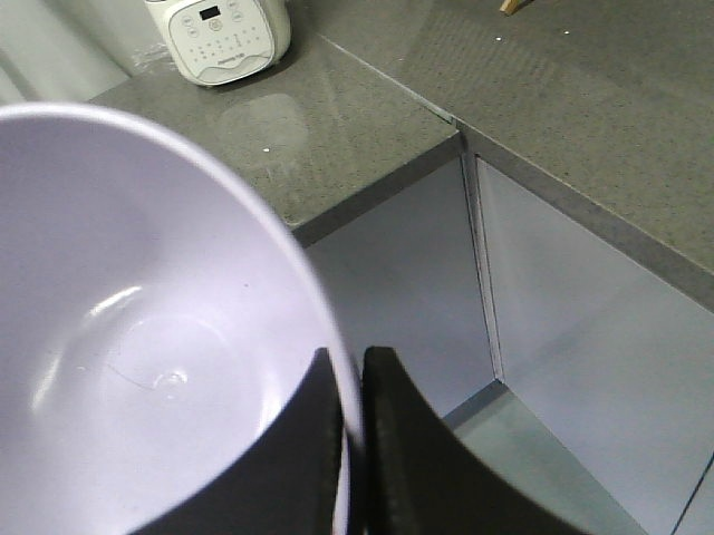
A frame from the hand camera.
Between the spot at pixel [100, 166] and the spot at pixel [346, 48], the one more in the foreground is the spot at pixel [100, 166].
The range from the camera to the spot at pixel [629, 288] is 58.3 centimeters.
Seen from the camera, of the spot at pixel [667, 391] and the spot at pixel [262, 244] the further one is the spot at pixel [667, 391].
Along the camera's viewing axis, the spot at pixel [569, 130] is 61.6 centimeters out.
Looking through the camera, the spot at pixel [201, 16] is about 81.7 centimeters away.
